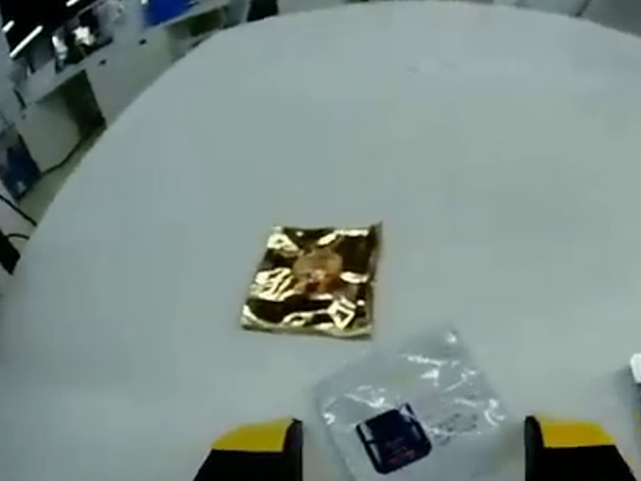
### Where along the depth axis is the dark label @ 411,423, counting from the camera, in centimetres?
It's roughly 11.4 centimetres from the lens.

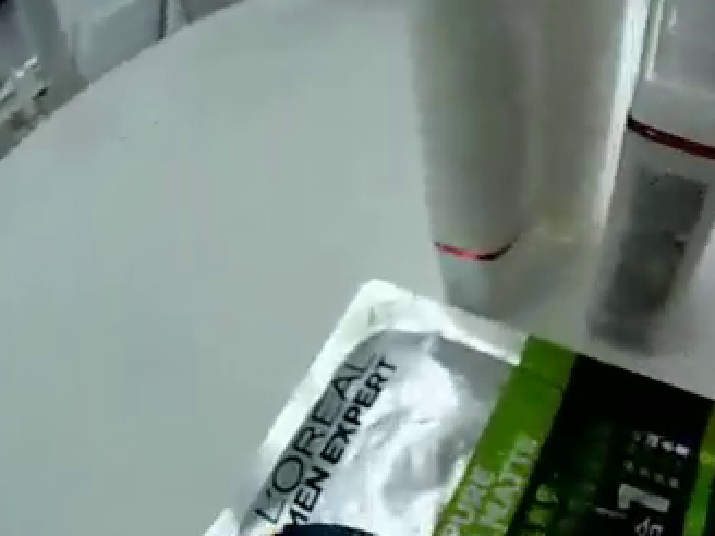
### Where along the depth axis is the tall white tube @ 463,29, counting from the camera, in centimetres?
It's roughly 9.6 centimetres from the lens.

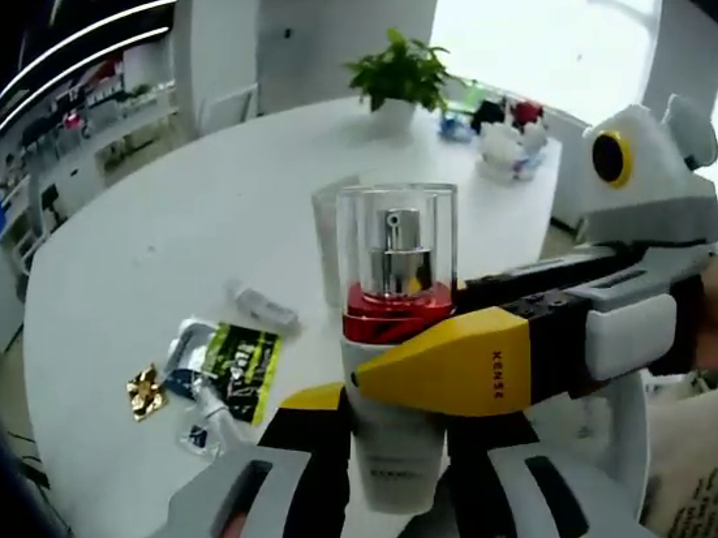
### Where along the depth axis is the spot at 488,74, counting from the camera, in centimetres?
It's roughly 155.8 centimetres from the lens.

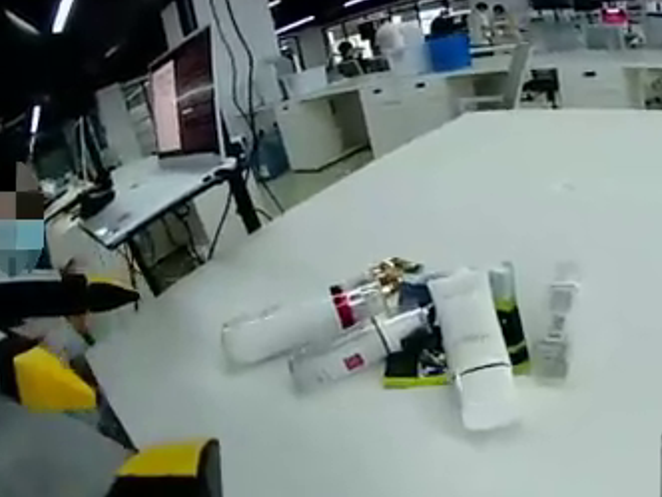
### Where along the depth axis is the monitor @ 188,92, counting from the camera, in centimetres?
It's roughly 71.5 centimetres from the lens.

